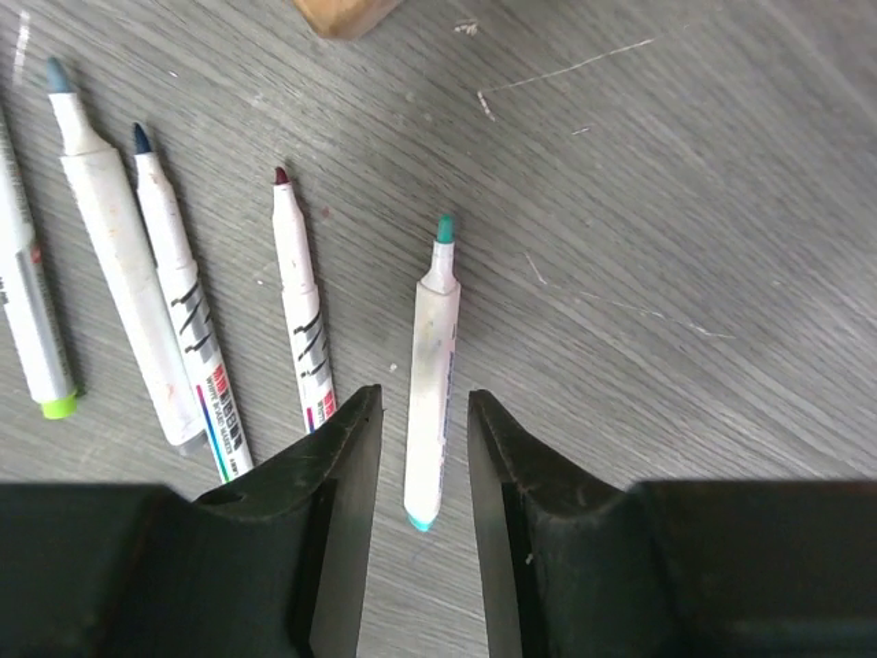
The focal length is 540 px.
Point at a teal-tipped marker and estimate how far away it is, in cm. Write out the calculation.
Location: (433, 370)
Edge pixels: (412, 371), (451, 374)
Apparent span = √((451 − 412)² + (374 − 371)²) = 39 px
Real span ≈ 1.2 cm
Depth = focal length × real span ÷ apparent span = 540 × 1.2 ÷ 39 = 16.6 cm
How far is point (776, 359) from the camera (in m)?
0.179
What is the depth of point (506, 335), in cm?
16.8
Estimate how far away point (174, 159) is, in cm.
13.7
